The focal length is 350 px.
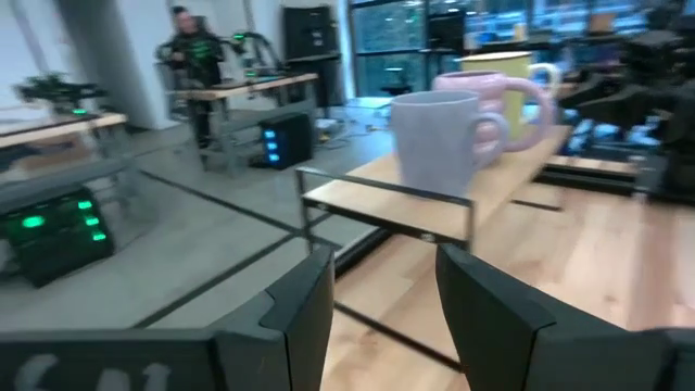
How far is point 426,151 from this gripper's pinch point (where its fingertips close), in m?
0.24

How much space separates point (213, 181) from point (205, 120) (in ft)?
2.04

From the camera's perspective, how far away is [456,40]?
4.27 metres

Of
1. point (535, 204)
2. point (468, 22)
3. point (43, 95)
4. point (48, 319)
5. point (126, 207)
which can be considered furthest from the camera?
point (468, 22)

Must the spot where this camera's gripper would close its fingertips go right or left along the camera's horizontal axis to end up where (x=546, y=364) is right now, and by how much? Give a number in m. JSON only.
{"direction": "right", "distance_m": 0.021}

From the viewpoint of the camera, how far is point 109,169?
7.647 feet

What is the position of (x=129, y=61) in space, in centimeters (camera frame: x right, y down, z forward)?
(-289.3, -180.3, 455.1)

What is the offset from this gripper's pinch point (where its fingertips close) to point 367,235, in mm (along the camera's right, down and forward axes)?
(16, 39, 460)

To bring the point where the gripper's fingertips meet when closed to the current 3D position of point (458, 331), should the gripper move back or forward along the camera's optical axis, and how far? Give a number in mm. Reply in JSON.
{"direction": "back", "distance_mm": 21}

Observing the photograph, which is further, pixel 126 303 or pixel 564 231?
pixel 126 303

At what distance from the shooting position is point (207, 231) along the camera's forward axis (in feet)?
7.88

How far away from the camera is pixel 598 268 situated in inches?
18.25

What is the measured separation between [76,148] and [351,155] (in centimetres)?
231.5

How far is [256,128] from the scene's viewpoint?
147.61 inches

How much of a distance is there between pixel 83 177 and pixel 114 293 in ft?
2.81

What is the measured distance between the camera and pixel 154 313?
65.21 inches

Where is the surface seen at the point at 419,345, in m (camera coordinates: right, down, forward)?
(0.074, 0.158, 0.377)

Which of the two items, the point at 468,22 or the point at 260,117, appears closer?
the point at 260,117

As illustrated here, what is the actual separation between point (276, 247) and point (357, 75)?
4212 millimetres

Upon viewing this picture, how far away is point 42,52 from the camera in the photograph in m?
4.09

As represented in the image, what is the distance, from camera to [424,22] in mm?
4614

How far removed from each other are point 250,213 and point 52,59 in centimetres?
377.1

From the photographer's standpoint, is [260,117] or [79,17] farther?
[79,17]

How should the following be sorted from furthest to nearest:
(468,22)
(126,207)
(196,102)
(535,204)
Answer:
(468,22), (196,102), (126,207), (535,204)

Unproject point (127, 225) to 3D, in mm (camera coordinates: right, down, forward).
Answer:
(-1663, 194, 2596)

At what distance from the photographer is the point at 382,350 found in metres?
0.38

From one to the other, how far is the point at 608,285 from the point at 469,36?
13.820 feet
